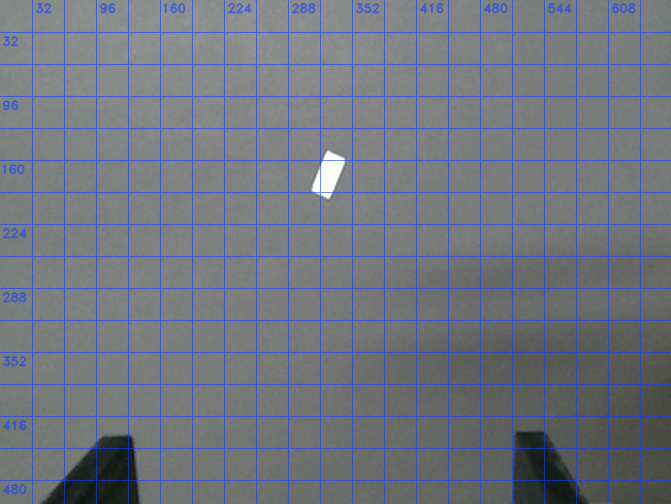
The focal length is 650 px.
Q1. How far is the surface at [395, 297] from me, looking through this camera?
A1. 57.6 centimeters

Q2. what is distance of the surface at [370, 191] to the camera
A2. 55.8 centimeters

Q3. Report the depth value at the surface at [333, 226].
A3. 56.7 centimeters

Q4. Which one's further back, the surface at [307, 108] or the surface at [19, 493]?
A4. the surface at [19, 493]

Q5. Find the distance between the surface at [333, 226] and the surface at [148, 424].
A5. 26.0 centimeters

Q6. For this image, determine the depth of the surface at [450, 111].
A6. 53.7 centimeters

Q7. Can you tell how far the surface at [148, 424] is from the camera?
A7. 62.4 centimeters

